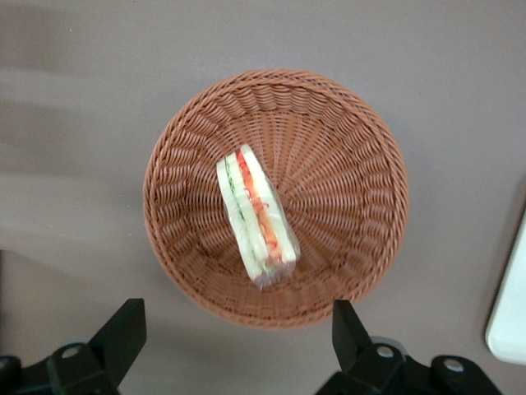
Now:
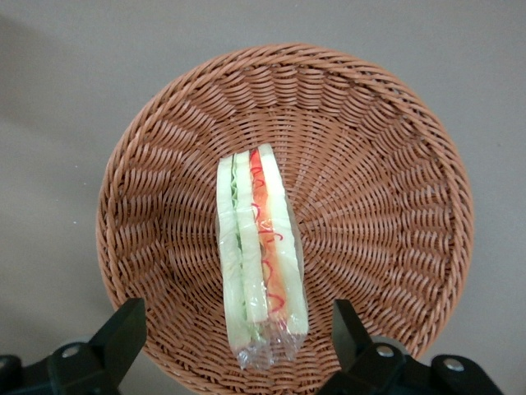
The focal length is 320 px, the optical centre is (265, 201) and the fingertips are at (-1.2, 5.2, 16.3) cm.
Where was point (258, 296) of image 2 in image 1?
[260, 244]
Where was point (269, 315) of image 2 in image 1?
[269, 254]
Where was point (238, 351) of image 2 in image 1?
[256, 279]
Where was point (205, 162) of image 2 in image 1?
[207, 168]
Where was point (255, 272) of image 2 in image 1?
[255, 230]
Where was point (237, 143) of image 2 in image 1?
[226, 148]
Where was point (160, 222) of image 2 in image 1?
[188, 218]
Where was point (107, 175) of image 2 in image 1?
[145, 195]
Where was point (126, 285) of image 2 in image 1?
[178, 265]
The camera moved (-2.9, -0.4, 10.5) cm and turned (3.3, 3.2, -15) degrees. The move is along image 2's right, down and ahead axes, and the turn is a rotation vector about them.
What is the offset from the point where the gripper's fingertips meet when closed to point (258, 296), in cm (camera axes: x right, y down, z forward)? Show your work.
Same point in image 1: (260, 244)
Lens distortion: small
Without the rotation = (260, 244) rotated by (-3.3, -3.2, 15) degrees = (229, 258)
Shift in y = 258 - 296 = -38 px
Pixels from centre = 258 - 201 = 57 px
Depth = (focal length * move down - pixels from centre * move ahead) / shift = (320 * (-0.4) - 57 * 10.5) / (-38) = (-128 - 598.5) / (-38) = -726.5 / (-38) = 19.1 cm
Right of the camera = (x - centre x) * depth / focal length = (258 - 265) * 19.1 / 320 = -0.4 cm
Down from the camera = (y - centre y) * depth / focal length = (296 - 201) * 19.1 / 320 = 5.7 cm
Offset = (right, down, depth) - fingertips = (-0.4, 5.7, 19.1) - (-1.2, 5.2, 16.3) = (0.8, 0.5, 2.8) cm
Between the fingers? no
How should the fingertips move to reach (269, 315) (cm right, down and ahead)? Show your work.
Same point in image 1: (269, 254)
Lens distortion: small
Without the rotation = (269, 254) rotated by (-3.3, -3.2, 15) degrees = (235, 270)
Shift in y = 270 - 315 = -45 px
Pixels from centre = 270 - 201 = 69 px
Depth = (focal length * move down - pixels from centre * move ahead) / shift = (320 * (-0.4) - 69 * 10.5) / (-45) = (-128 - 724.5) / (-45) = -852.5 / (-45) = 18.9 cm
Right of the camera = (x - centre x) * depth / focal length = (269 - 265) * 18.9 / 320 = 0.2 cm
Down from the camera = (y - centre y) * depth / focal length = (315 - 201) * 18.9 / 320 = 6.7 cm
Offset = (right, down, depth) - fingertips = (0.2, 6.7, 18.9) - (-1.2, 5.2, 16.3) = (1.4, 1.5, 2.6) cm
Between the fingers? no
